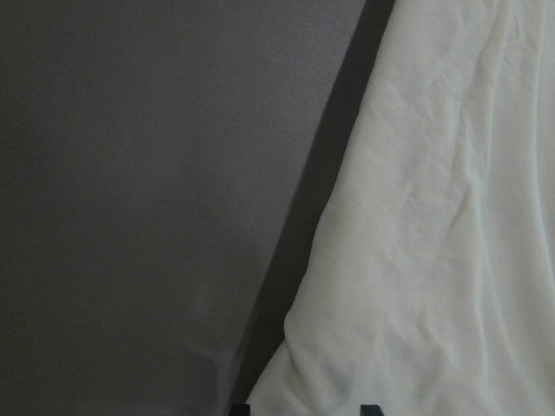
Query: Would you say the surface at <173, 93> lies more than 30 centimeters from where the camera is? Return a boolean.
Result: False
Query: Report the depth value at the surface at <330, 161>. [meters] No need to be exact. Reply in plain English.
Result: In camera coordinates, the surface at <330, 161> has a depth of 0.18 meters.
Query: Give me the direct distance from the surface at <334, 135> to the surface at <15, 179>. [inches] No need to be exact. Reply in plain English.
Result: The straight-line distance between the surface at <334, 135> and the surface at <15, 179> is 5 inches.
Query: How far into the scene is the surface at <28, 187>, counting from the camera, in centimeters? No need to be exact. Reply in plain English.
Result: The distance from the camera to the surface at <28, 187> is 13 centimeters.
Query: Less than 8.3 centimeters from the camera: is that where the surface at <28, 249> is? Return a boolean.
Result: False
